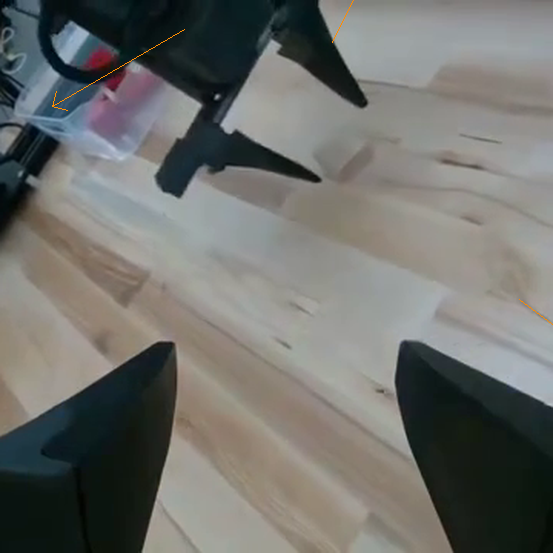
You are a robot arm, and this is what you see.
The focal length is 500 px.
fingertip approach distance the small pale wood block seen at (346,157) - 29.3 cm
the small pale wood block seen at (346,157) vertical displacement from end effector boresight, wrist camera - Up 0.9 cm
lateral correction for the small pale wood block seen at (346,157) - Right
